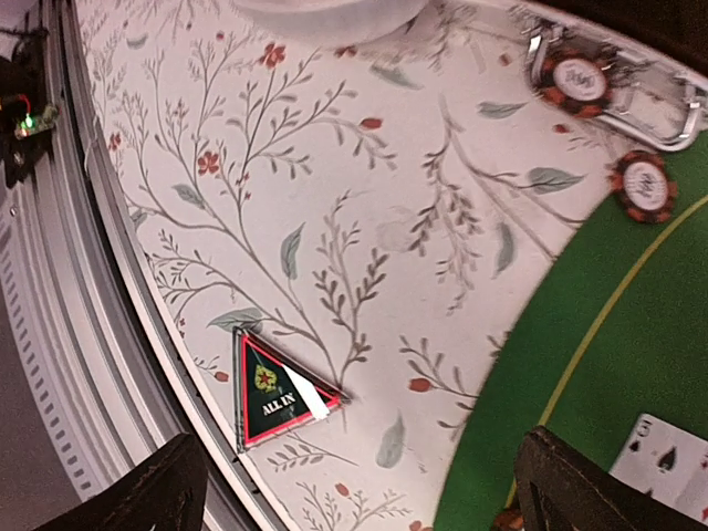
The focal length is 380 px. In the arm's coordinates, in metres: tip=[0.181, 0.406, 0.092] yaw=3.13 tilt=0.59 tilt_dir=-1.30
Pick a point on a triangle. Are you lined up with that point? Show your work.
Triangle: at (279, 397)
Where the gripper would land: (391, 394)
Offset right in the picture ~ -0.055 m
Offset up in the picture ~ -0.003 m
Picture right, in the arm's axes = (cos(yaw), sin(yaw)) = (cos(3.13), sin(3.13)) = (-1.000, 0.012)
Picture up, in the arm's axes = (-sin(yaw), cos(yaw)) = (-0.012, -1.000)
Move = offset right * picture right + offset up * picture up = -0.055 * (-1.000, 0.012) + (-0.003) * (-0.012, -1.000) = (0.055, 0.002) m
New position = tip + move = (0.181, 0.406) + (0.055, 0.002) = (0.236, 0.408) m
Distance to move = sqrt(0.055**2 + 0.002**2) = 0.055 m
Lined up (within 0.02 m)? 0.055 >= 0.02, so no
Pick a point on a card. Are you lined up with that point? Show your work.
Card: at (659, 458)
Where the gripper would land: (391, 394)
Offset right in the picture ~ 0.147 m
Offset up in the picture ~ -0.048 m
Picture right, in the arm's axes = (cos(yaw), sin(yaw)) = (cos(3.13), sin(3.13)) = (-1.000, 0.012)
Picture up, in the arm's axes = (-sin(yaw), cos(yaw)) = (-0.012, -1.000)
Move = offset right * picture right + offset up * picture up = 0.147 * (-1.000, 0.012) + (-0.048) * (-0.012, -1.000) = (-0.146, 0.050) m
New position = tip + move = (0.181, 0.406) + (-0.146, 0.050) = (0.035, 0.456) m
Distance to move = sqrt((-0.146)**2 + 0.050**2) = 0.154 m
Lined up (within 0.02 m)? 0.154 >= 0.02, so no
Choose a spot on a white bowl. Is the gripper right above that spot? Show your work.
White bowl: at (323, 22)
Where the gripper would land: (391, 394)
Offset right in the picture ~ -0.017 m
Offset up in the picture ~ 0.162 m
Picture right, in the arm's axes = (cos(yaw), sin(yaw)) = (cos(3.13), sin(3.13)) = (-1.000, 0.012)
Picture up, in the arm's axes = (-sin(yaw), cos(yaw)) = (-0.012, -1.000)
Move = offset right * picture right + offset up * picture up = -0.017 * (-1.000, 0.012) + 0.162 * (-0.012, -1.000) = (0.015, -0.162) m
New position = tip + move = (0.181, 0.406) + (0.015, -0.162) = (0.196, 0.244) m
Distance to move = sqrt(0.015**2 + (-0.162)**2) = 0.163 m
Lined up (within 0.02 m)? 0.163 >= 0.02, so no
